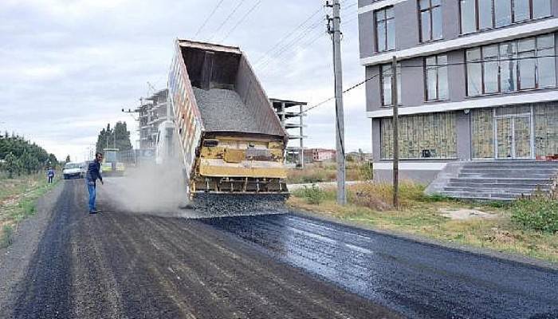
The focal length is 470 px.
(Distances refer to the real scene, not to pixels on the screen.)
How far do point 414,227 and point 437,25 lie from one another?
16.1 meters

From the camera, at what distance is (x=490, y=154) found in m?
22.3

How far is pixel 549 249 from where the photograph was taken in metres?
8.41

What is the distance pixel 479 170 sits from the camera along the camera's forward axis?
814 inches

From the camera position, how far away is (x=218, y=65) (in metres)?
14.7

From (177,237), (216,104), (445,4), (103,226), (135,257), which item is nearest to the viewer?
(135,257)

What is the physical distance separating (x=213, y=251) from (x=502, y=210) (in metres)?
11.0

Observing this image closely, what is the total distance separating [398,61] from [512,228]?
638 inches

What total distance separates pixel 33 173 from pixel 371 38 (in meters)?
46.0

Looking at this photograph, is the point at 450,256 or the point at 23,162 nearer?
the point at 450,256

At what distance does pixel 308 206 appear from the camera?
15.0m

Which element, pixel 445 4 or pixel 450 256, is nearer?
pixel 450 256

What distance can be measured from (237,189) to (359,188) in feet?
24.1

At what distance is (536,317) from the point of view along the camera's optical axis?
182 inches

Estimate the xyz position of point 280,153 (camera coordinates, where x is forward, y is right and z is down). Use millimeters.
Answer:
(12648, 53, -160)

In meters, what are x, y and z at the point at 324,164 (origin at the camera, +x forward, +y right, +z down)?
(56.28, 5.47, 0.62)

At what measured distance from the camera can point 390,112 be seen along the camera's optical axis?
25.3m

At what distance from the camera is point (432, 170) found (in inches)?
944

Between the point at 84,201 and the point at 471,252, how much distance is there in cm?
1442

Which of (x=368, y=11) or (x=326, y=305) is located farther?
(x=368, y=11)

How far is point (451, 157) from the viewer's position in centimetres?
2338

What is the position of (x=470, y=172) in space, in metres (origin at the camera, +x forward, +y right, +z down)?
(20.69, 8.41, 0.58)

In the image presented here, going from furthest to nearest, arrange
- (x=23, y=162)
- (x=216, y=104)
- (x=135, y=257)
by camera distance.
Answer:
(x=23, y=162) → (x=216, y=104) → (x=135, y=257)
